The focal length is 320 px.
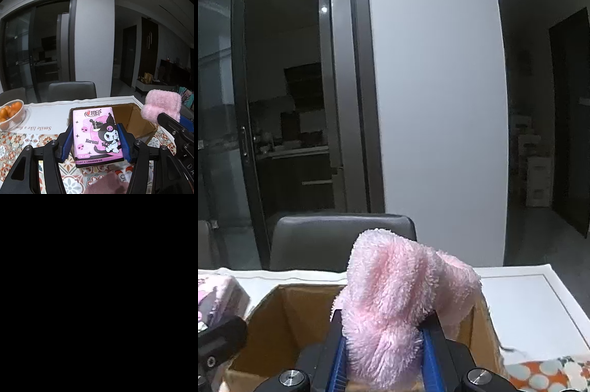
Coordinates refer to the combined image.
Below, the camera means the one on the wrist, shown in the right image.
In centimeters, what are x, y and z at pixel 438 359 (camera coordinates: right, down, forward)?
(1.4, 4.7, 8.3)

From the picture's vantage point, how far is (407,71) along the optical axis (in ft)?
4.318

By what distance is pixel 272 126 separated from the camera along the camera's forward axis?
144.97 inches

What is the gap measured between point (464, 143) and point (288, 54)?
284.2 centimetres

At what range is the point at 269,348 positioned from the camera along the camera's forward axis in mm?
291

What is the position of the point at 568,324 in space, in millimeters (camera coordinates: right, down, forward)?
(293, 202, 433)

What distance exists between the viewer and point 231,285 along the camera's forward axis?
0.148 metres

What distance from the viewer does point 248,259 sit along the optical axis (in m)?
1.775

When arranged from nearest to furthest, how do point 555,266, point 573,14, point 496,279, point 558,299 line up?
point 558,299 → point 496,279 → point 555,266 → point 573,14

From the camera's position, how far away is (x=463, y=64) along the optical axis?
128.7cm

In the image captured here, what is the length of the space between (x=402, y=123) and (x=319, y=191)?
7.399 feet

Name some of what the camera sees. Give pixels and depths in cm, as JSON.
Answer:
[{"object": "fluffy pink cloth", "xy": [399, 317], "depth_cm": 10.3}, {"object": "box", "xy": [287, 332], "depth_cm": 33.7}]

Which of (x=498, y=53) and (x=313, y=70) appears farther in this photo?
(x=313, y=70)

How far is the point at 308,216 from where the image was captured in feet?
2.465

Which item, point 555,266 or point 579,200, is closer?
point 555,266

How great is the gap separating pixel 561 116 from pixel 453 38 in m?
2.290

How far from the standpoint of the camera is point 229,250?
1.767m

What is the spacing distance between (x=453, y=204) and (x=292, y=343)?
1.183 m
